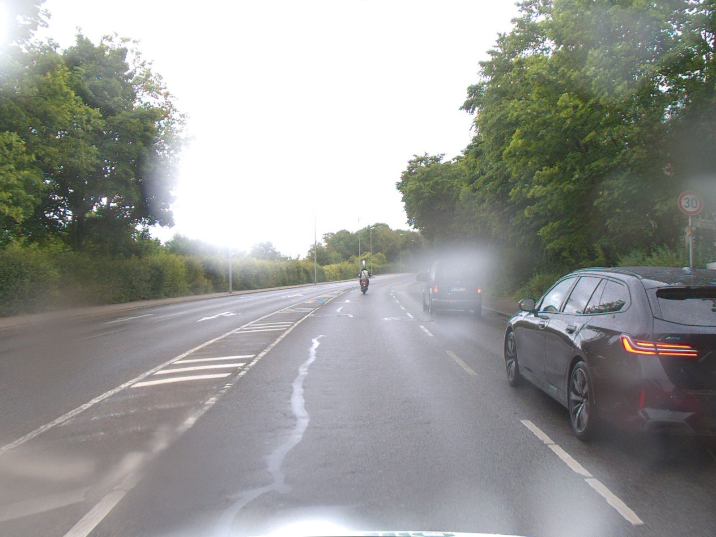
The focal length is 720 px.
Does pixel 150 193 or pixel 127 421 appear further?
pixel 150 193

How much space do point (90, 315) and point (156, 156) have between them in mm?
12146

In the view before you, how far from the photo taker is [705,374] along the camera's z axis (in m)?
5.08

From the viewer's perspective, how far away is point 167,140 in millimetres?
36176

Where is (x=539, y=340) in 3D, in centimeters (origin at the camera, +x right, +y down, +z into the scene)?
(208, 79, 830)

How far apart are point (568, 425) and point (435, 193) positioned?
45438mm

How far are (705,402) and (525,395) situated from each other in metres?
3.11

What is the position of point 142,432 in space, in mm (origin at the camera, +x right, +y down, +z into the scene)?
(-1864, 1351, 6247)

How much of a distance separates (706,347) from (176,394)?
5316 millimetres

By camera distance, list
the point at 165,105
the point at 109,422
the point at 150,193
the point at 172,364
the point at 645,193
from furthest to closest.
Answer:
the point at 165,105 > the point at 150,193 > the point at 645,193 > the point at 172,364 > the point at 109,422

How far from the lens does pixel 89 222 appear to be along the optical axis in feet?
112

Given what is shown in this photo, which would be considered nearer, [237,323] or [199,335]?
[199,335]

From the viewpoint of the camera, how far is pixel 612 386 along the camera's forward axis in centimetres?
593

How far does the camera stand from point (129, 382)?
8568 mm

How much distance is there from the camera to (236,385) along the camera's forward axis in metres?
8.43

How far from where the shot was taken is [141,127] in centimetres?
3157

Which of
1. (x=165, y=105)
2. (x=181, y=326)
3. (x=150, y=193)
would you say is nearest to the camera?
(x=181, y=326)

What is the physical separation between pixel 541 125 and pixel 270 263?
5050 centimetres

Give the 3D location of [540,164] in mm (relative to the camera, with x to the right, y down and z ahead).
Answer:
(5740, -3120, 22657)

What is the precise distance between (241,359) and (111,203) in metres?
29.6

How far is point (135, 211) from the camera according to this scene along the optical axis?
35.0 m

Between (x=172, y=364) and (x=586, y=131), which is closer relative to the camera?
(x=172, y=364)

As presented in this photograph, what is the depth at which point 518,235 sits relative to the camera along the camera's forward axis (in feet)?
108
